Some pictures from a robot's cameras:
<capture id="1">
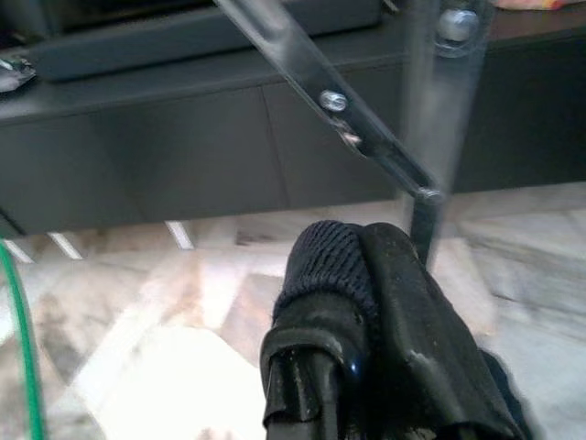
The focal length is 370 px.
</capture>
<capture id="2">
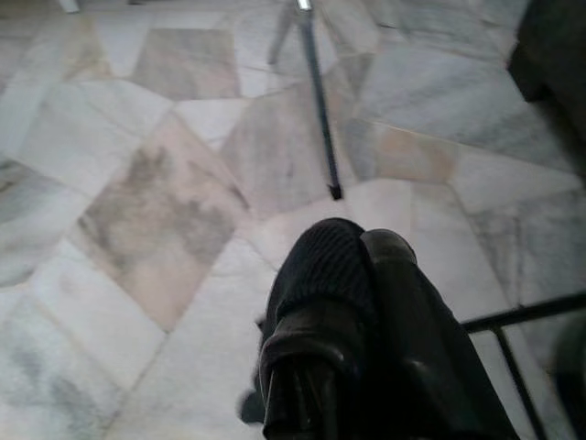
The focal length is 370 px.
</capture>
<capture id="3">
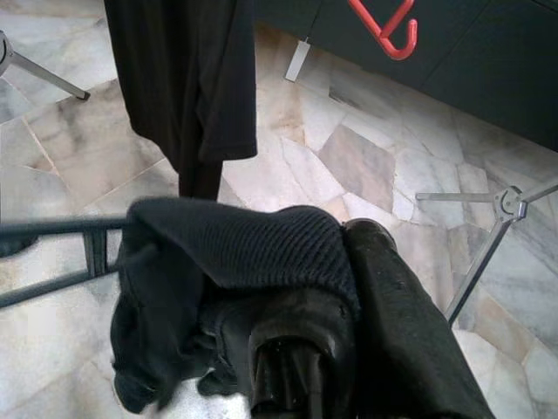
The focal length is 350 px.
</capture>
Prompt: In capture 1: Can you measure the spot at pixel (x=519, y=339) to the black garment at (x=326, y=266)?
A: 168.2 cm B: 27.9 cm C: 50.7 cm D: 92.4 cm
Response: D: 92.4 cm

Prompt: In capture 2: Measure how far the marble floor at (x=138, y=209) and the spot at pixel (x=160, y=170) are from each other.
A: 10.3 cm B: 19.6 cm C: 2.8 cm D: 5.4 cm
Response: A: 10.3 cm

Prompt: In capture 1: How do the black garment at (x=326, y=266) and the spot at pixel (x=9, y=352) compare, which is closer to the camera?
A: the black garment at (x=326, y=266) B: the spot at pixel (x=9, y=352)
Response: A: the black garment at (x=326, y=266)

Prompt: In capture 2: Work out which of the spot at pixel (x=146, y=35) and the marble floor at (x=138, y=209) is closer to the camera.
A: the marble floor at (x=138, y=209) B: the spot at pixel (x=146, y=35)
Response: A: the marble floor at (x=138, y=209)

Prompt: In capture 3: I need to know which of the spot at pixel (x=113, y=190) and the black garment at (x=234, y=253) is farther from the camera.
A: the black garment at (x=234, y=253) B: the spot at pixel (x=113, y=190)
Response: B: the spot at pixel (x=113, y=190)

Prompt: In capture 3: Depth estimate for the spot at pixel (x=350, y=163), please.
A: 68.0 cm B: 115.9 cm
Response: B: 115.9 cm

